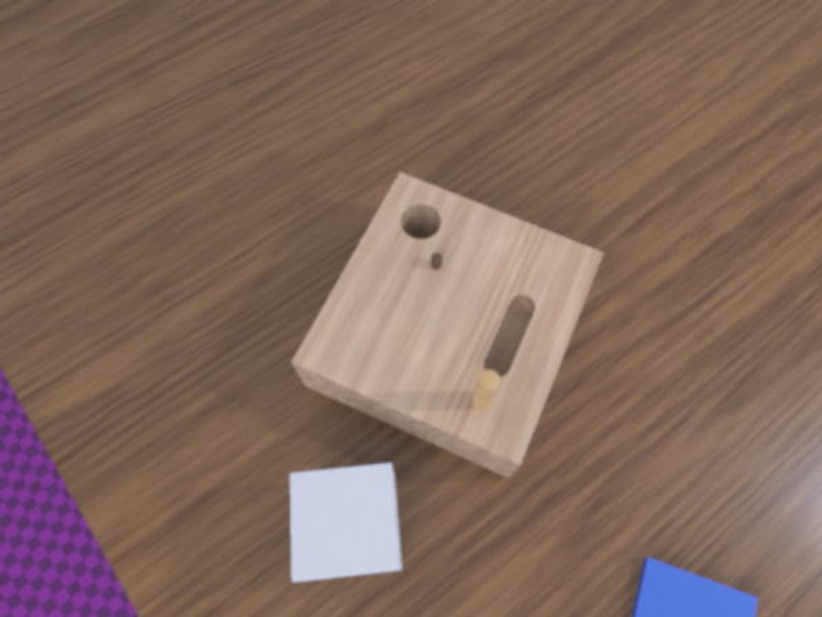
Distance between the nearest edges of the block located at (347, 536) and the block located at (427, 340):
28 mm
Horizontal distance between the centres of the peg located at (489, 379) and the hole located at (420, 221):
119 mm
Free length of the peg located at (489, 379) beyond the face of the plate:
40 mm
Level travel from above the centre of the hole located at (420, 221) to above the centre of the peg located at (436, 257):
32 mm
